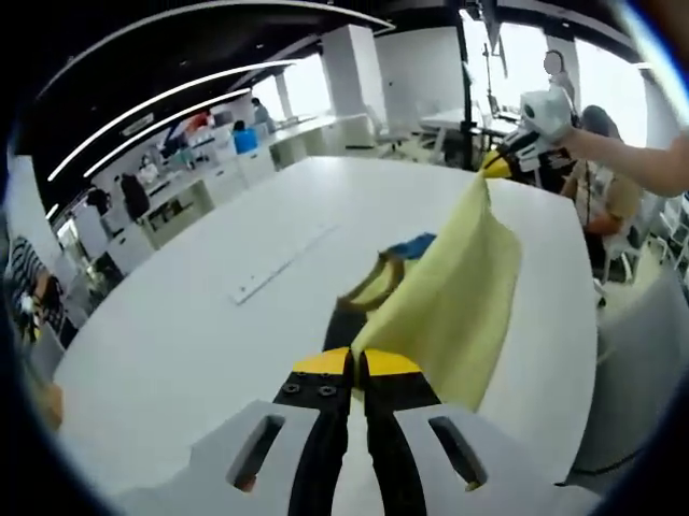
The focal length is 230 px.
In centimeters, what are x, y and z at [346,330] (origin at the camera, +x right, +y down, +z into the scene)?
(-1.1, 10.5, 29.7)

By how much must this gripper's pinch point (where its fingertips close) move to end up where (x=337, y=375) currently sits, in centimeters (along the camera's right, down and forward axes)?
(-0.4, 0.0, -4.0)

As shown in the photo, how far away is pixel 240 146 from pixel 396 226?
2.274 metres

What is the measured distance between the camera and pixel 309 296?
14.29 inches

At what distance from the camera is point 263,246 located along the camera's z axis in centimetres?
50.2

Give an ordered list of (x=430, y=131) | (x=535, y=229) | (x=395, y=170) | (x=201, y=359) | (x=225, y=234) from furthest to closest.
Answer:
1. (x=430, y=131)
2. (x=395, y=170)
3. (x=225, y=234)
4. (x=535, y=229)
5. (x=201, y=359)

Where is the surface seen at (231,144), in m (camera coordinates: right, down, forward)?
(-1.239, -1.104, 1.885)

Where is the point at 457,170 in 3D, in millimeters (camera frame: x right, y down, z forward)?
(345, -278, 674)

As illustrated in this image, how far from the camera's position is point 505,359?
226 mm

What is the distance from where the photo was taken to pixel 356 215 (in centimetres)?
53.6

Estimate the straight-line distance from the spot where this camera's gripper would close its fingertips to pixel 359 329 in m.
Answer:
0.179

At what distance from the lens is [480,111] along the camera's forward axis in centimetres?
57.8

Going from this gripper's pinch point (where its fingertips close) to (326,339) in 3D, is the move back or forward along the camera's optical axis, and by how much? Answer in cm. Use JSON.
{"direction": "forward", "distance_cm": 16.7}

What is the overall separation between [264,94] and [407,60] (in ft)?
12.557

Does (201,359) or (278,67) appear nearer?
(201,359)

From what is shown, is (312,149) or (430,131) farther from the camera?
(312,149)

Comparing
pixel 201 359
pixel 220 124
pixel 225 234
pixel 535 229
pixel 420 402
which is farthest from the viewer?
pixel 220 124

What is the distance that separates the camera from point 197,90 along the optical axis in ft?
10.992

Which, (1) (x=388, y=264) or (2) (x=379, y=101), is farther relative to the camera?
(2) (x=379, y=101)

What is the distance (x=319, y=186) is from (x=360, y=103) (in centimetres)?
356.9

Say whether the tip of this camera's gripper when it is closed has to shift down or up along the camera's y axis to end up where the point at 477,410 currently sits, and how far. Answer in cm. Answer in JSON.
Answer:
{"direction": "down", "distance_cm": 13.0}

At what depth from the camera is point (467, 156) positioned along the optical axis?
0.802m

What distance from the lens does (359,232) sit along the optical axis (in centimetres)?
47.9

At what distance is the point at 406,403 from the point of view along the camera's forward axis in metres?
0.064

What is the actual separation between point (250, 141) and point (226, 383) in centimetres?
244.7

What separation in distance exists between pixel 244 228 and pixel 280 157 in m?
2.669

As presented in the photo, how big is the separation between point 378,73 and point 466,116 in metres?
3.819
